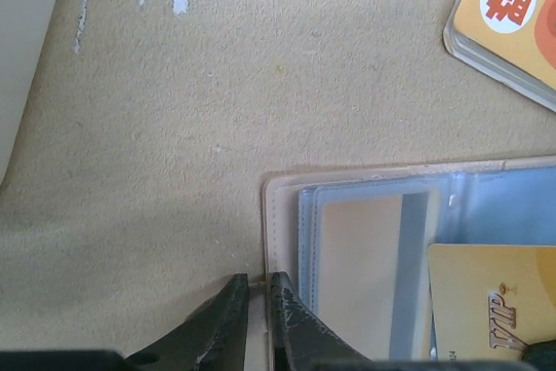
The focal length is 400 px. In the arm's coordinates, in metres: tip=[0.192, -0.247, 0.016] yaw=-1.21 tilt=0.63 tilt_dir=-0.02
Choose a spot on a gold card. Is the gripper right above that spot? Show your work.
Gold card: at (504, 298)
Going straight down, the gripper lands at: (256, 275)
Error right in the picture ≈ 0.097 m
Error up in the picture ≈ -0.012 m
Picture right, in the arm's axes = (cos(yaw), sin(yaw)) = (cos(-1.21), sin(-1.21)) = (0.353, -0.936)
Picture up, in the arm's axes = (-sin(yaw), cos(yaw)) = (0.936, 0.353)
Move = error right * picture right + error up * picture up = 0.097 * (0.353, -0.936) + (-0.012) * (0.936, 0.353) = (0.023, -0.095) m
Target = tip + move = (0.192, -0.247) + (0.023, -0.095) = (0.215, -0.342) m
Length of the move = sqrt(0.023^2 + (-0.095)^2) = 0.098 m
Lined up (within 0.02 m)? 0.098 >= 0.02, so no
